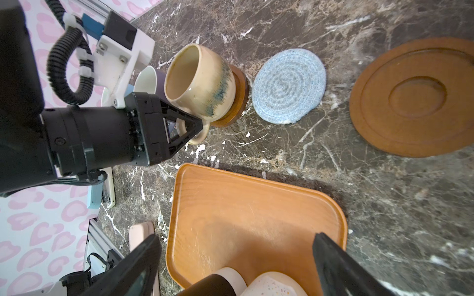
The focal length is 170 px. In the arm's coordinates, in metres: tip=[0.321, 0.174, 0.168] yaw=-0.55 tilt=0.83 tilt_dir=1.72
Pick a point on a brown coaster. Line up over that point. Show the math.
Brown coaster: at (415, 97)
Going straight down, the gripper lands at: (301, 203)
Gap right in the picture ≈ 0.116 m
Gap up in the picture ≈ 0.107 m
Picture right, in the arm's axes = (cos(yaw), sin(yaw)) = (cos(-0.55), sin(-0.55)) = (0.853, -0.523)
Picture up, in the arm's axes = (-sin(yaw), cos(yaw)) = (0.523, 0.853)
Move = gap right × picture right + gap up × picture up = 0.116 × (0.853, -0.523) + 0.107 × (0.523, 0.853) = (0.155, 0.031) m
New position = tip + move = (0.321, 0.174) + (0.155, 0.031) = (0.476, 0.205) m
Length of the move = √(0.155² + 0.031²) = 0.158 m
Already lined up (within 0.02 m)? 0.158 ≥ 0.02, so no
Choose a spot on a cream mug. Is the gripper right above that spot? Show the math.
Cream mug: at (202, 84)
Going straight down, the gripper lands at: (301, 203)
Gap right in the picture ≈ -0.091 m
Gap up in the picture ≈ 0.143 m
Picture right, in the arm's axes = (cos(yaw), sin(yaw)) = (cos(-0.55), sin(-0.55)) = (0.853, -0.523)
Picture up, in the arm's axes = (-sin(yaw), cos(yaw)) = (0.523, 0.853)
Move = gap right × picture right + gap up × picture up = -0.091 × (0.853, -0.523) + 0.143 × (0.523, 0.853) = (-0.003, 0.170) m
New position = tip + move = (0.321, 0.174) + (-0.003, 0.170) = (0.318, 0.344) m
Length of the move = √((-0.003)² + 0.170²) = 0.170 m
Lined up (within 0.02 m)? 0.170 ≥ 0.02, so no
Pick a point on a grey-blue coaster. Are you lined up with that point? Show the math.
Grey-blue coaster: at (288, 89)
Going straight down, the gripper lands at: (301, 203)
Gap right in the picture ≈ -0.008 m
Gap up in the picture ≈ 0.149 m
Picture right, in the arm's axes = (cos(yaw), sin(yaw)) = (cos(-0.55), sin(-0.55)) = (0.853, -0.523)
Picture up, in the arm's axes = (-sin(yaw), cos(yaw)) = (0.523, 0.853)
Move = gap right × picture right + gap up × picture up = -0.008 × (0.853, -0.523) + 0.149 × (0.523, 0.853) = (0.071, 0.131) m
New position = tip + move = (0.321, 0.174) + (0.071, 0.131) = (0.392, 0.305) m
Length of the move = √(0.071² + 0.131²) = 0.149 m
Lined up (within 0.02 m)? 0.149 ≥ 0.02, so no
